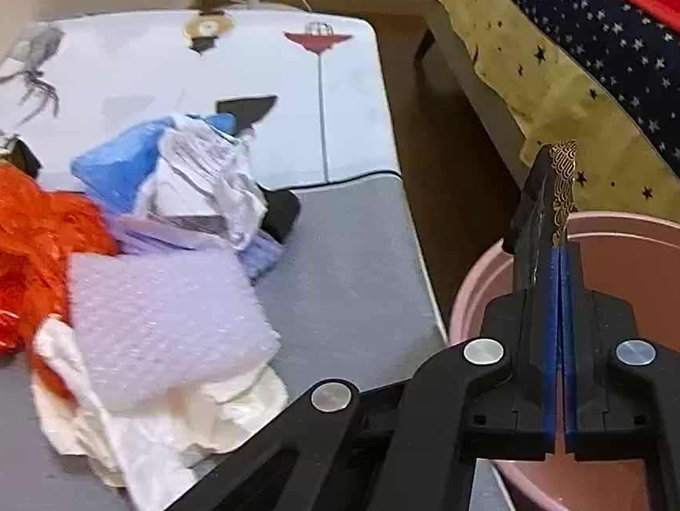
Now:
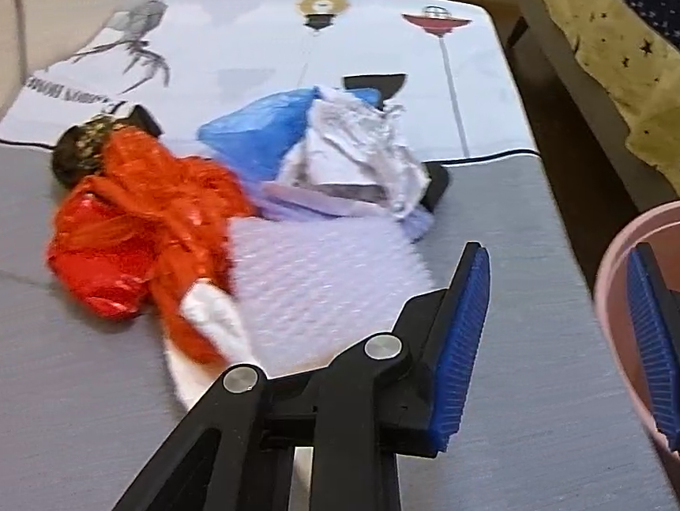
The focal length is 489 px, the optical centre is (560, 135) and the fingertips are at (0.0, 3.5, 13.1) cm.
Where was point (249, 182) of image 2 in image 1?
[111, 215]
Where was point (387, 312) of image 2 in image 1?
[214, 348]
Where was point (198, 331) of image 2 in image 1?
[49, 366]
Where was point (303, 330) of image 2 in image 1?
[132, 366]
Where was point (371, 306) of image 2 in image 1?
[197, 342]
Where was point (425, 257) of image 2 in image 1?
[260, 290]
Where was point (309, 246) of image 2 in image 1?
[140, 281]
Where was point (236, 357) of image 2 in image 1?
[80, 392]
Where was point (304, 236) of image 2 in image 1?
[137, 271]
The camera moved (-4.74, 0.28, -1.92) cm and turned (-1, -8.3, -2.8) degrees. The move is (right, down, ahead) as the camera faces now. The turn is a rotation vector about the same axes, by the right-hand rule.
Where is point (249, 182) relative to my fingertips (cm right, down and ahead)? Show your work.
Match in image 1: (111, 215)
Lens distortion: too large to triangulate
Depth by eye ≈ 24.3 cm
Right of the camera ≈ -18.2 cm
Down from the camera ≈ 2.7 cm
Offset = (right, down, depth) − fingertips = (-18.2, 2.7, 24.3) − (0.0, 3.5, 13.1) = (-18.2, -0.8, 11.2) cm
If I closed now, would that point be between the fingertips? no
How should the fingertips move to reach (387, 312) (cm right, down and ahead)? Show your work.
Match in image 1: (214, 348)
Lens distortion: too large to triangulate
Depth by eye ≈ 18.1 cm
Right of the camera ≈ -7.0 cm
Down from the camera ≈ 7.2 cm
Offset = (right, down, depth) − fingertips = (-7.0, 7.2, 18.1) − (0.0, 3.5, 13.1) = (-7.0, 3.7, 5.0) cm
If I closed now, would that point be between the fingertips? no
